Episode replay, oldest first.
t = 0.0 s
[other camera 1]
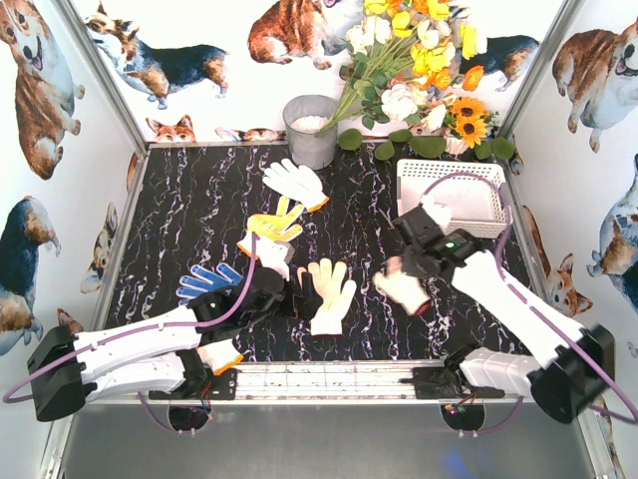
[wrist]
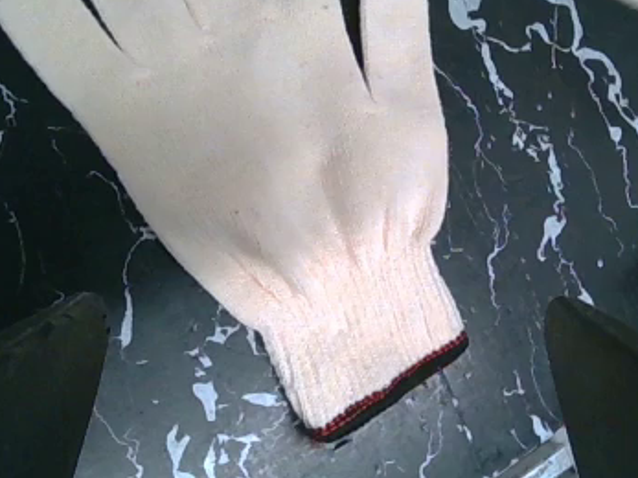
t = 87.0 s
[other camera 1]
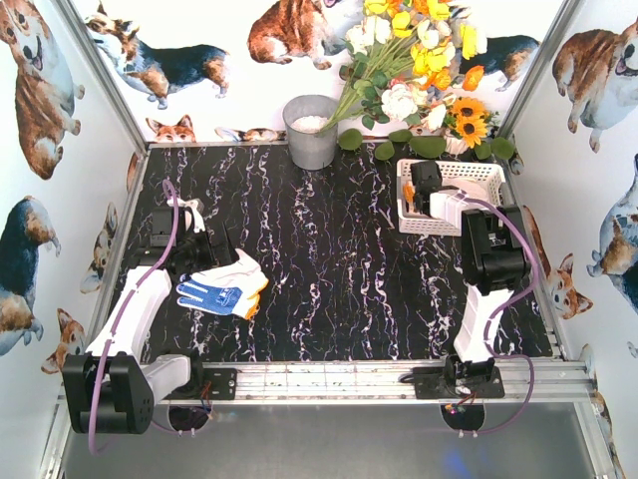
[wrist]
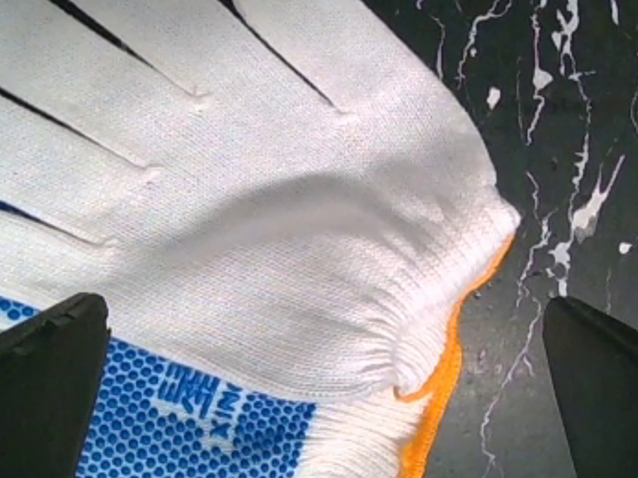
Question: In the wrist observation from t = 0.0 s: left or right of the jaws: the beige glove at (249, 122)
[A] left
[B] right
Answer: [A]

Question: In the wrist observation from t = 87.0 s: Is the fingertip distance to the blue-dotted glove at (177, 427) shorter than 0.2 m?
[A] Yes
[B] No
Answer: [A]

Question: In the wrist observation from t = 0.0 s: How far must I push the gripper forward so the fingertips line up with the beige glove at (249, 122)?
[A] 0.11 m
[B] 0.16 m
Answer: [A]

